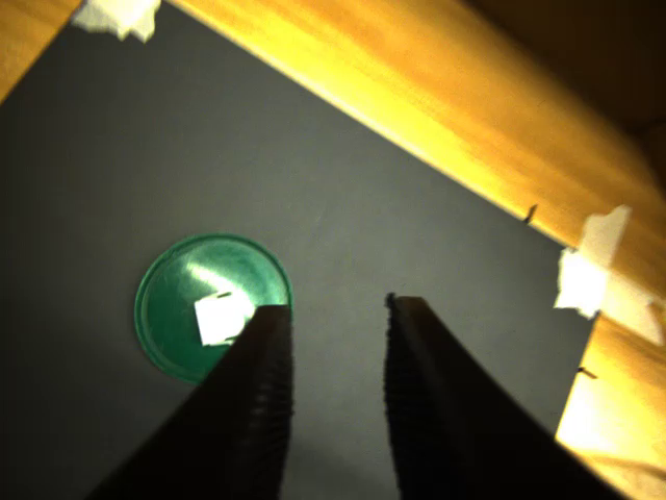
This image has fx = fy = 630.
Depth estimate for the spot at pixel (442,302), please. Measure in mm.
about 303 mm
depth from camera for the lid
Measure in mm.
about 275 mm
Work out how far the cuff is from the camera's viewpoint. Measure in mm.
no cuff in view
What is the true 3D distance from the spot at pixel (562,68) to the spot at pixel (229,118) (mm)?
about 176 mm
